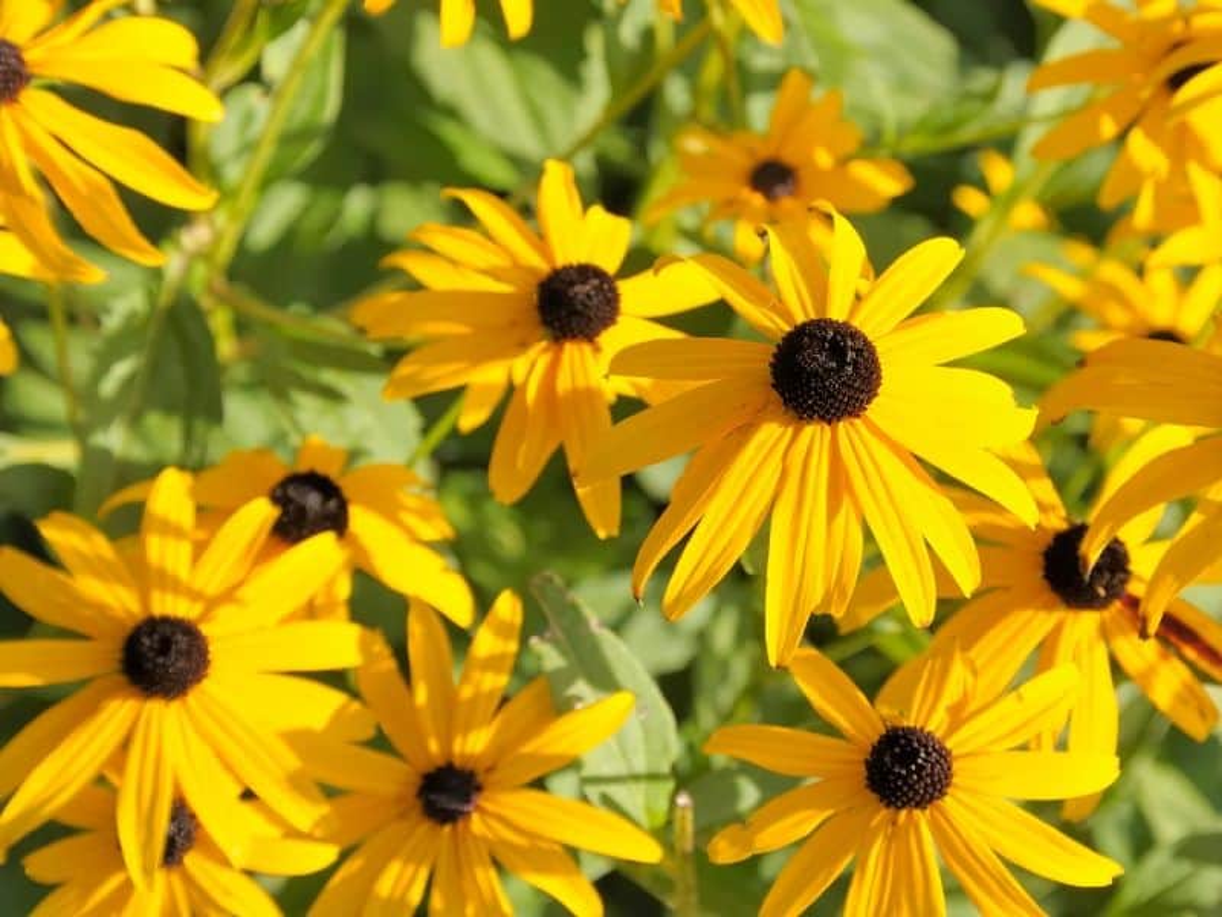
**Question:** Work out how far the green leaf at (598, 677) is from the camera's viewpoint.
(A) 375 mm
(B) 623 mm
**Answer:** A

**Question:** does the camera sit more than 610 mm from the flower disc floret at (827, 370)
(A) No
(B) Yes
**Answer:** A

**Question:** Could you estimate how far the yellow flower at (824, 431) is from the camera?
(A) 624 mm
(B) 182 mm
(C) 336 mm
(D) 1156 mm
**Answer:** C

